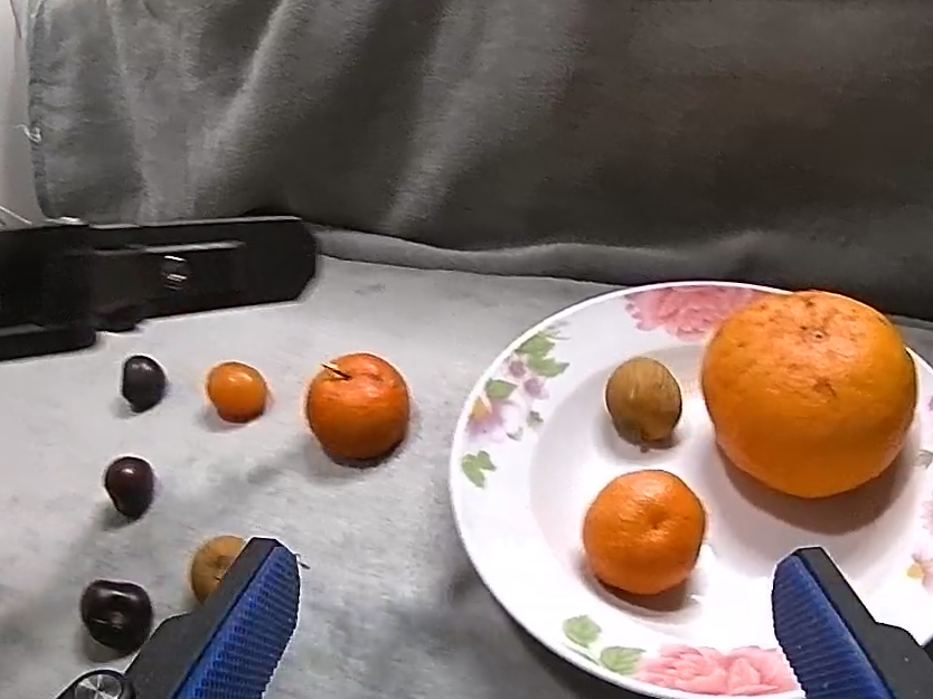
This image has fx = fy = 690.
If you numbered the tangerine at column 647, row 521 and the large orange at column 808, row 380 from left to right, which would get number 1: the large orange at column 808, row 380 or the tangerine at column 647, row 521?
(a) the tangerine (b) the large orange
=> a
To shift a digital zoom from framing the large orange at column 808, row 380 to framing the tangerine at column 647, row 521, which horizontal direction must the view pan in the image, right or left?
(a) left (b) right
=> a
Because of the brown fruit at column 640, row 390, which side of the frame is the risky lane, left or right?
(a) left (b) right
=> b
